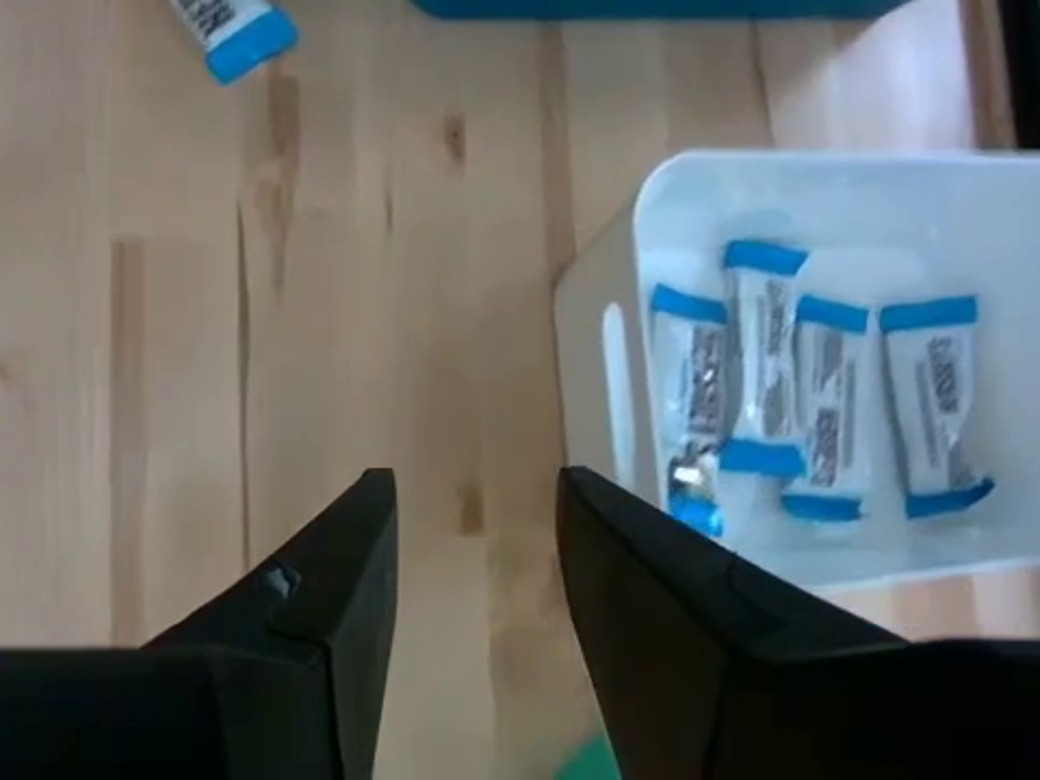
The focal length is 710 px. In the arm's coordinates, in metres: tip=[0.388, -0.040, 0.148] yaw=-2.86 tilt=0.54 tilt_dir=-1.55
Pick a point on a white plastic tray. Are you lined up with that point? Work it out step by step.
White plastic tray: pixel (607, 326)
Where the gripper would land: (394, 505)
Error right in the picture ≈ 0.062 m
Error up in the picture ≈ 0.056 m
Picture right, in the arm's axes = (cos(yaw), sin(yaw)) = (cos(-2.86), sin(-2.86)) = (-0.961, -0.278)
Picture up, in the arm's axes = (-sin(yaw), cos(yaw)) = (0.278, -0.961)
Move = error right * picture right + error up * picture up = 0.062 * (-0.961, -0.278) + 0.056 * (0.278, -0.961) = (-0.044, -0.071) m
Goal = tip + move = (0.388, -0.040) + (-0.044, -0.071) = (0.344, -0.111) m
Length of the move = sqrt((-0.044)^2 + (-0.071)^2) = 0.084 m
Lined up (within 0.02 m)? 0.084 >= 0.02, so no
